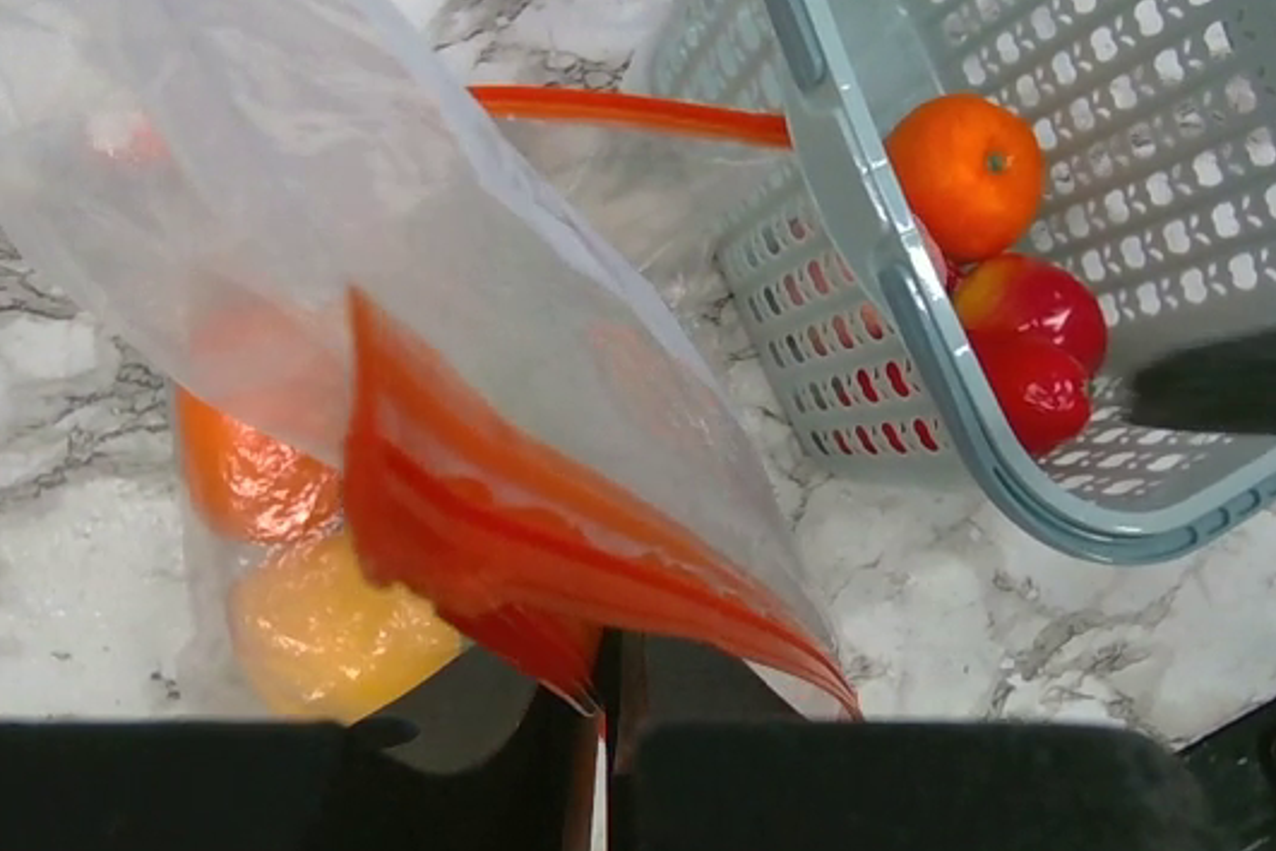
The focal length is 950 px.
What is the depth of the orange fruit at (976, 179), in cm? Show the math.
Real span: about 7.5 cm
Opposite edges: (940, 98), (1007, 249)
Span in pixels = sqrt((1007 - 940)^2 + (249 - 98)^2) = 165 px
Distance = focal length * real span / span in pixels = 950 * 7.5 / 165 = 43.2 cm
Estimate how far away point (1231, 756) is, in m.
0.51
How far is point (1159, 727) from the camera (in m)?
0.50
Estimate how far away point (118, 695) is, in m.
0.35
